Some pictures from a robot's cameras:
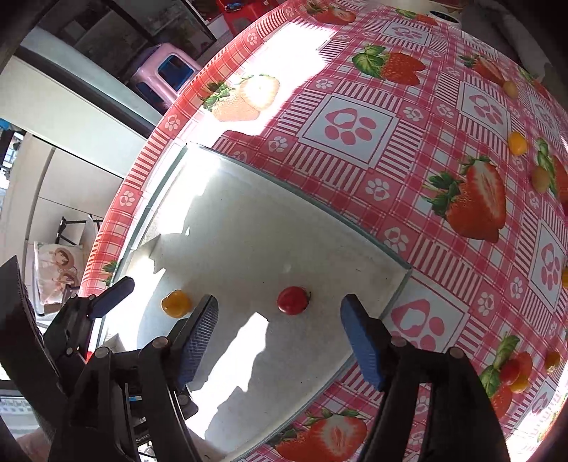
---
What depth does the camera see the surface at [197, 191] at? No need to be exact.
20 centimetres.
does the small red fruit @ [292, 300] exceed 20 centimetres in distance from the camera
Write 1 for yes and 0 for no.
0
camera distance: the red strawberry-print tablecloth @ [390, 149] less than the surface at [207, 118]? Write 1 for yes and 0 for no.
1
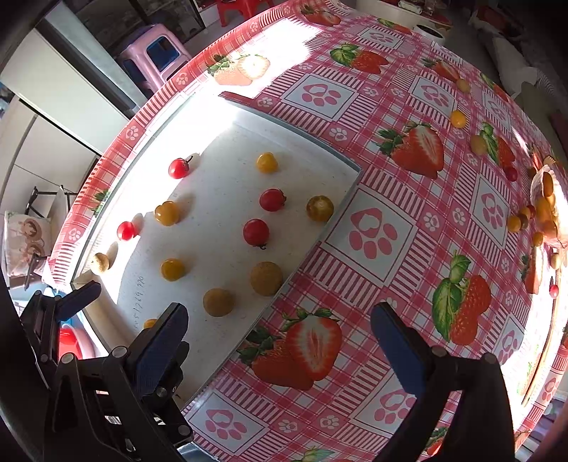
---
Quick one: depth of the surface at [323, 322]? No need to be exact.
It's about 17 centimetres away.
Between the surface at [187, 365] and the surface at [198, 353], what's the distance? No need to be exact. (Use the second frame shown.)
Looks like 2 centimetres.
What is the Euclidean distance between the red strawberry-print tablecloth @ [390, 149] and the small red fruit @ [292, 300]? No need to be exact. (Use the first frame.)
approx 14 centimetres
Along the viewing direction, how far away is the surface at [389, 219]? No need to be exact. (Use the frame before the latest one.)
Its depth is about 14 centimetres.
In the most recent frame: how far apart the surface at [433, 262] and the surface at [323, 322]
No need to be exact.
Close to 12 centimetres.
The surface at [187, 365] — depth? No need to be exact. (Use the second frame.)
The camera is 18 centimetres from the surface at [187, 365].
